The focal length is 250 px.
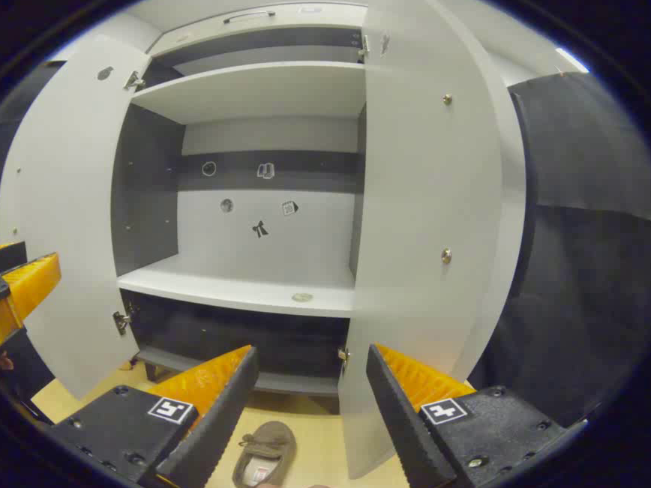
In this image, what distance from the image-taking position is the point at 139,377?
1.283 ft

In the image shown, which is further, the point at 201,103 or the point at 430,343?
the point at 201,103

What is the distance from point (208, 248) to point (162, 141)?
0.359m

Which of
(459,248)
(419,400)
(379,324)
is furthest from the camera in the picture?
(379,324)

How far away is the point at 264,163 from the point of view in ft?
1.821

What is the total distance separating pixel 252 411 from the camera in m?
0.384

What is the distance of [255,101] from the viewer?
1.412 ft

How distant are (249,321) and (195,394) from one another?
0.547 metres

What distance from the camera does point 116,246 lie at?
0.340 m

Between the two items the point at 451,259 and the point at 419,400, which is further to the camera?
the point at 451,259

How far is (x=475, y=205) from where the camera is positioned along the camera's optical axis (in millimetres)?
93

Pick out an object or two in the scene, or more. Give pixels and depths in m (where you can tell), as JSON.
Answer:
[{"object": "brown shoe", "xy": [263, 453]}, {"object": "small round disc", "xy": [301, 297], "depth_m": 0.362}]

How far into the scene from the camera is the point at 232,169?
1.828 ft

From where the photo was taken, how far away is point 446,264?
0.379 feet

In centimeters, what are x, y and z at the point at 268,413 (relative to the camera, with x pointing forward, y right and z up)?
(38.5, -11.7, -41.7)

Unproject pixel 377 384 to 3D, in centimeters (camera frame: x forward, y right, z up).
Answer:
(10.8, 3.0, -8.7)

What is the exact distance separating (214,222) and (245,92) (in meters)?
0.378

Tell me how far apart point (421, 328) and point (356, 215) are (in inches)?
16.31
